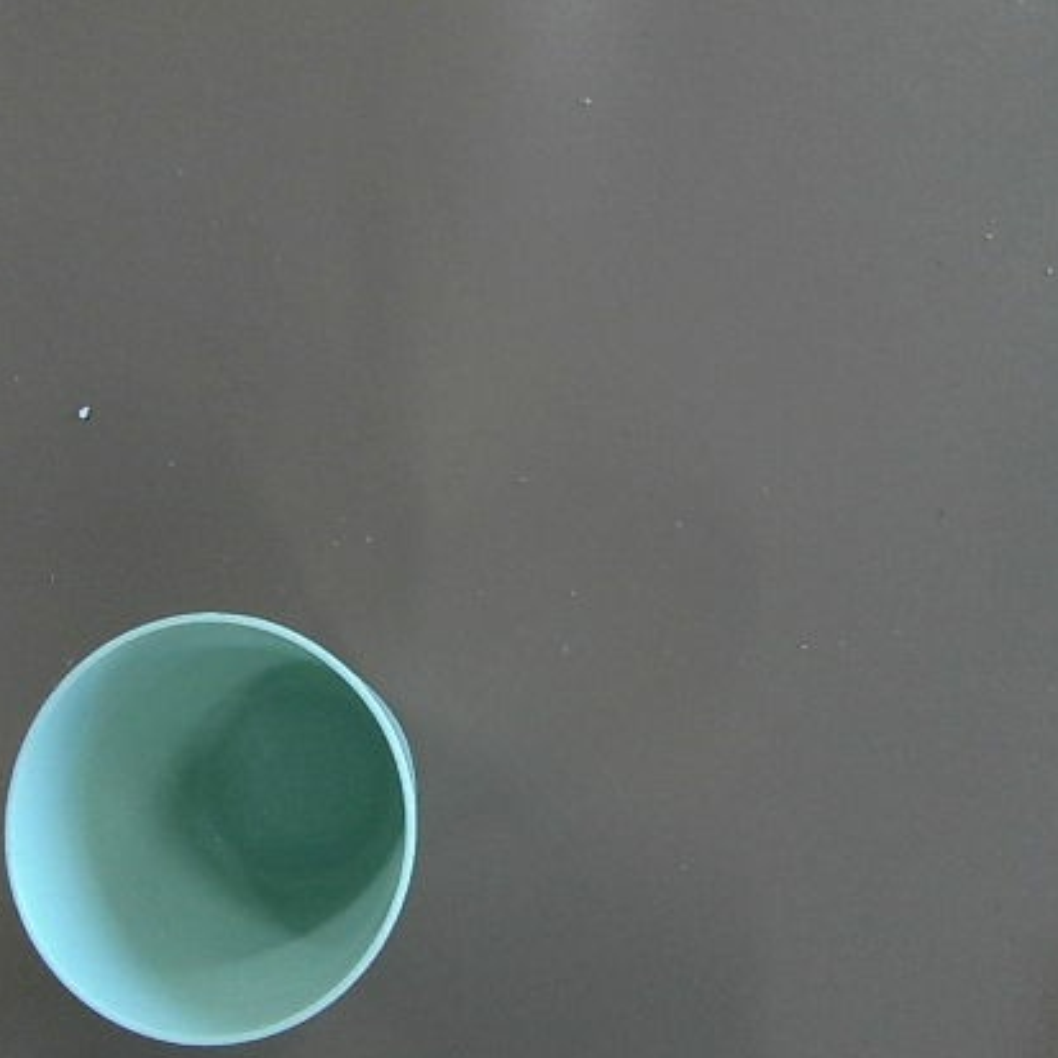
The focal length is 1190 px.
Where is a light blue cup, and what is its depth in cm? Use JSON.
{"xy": [211, 823], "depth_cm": 29.4}
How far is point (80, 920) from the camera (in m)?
0.226
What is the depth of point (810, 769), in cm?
29.4
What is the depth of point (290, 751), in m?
0.296
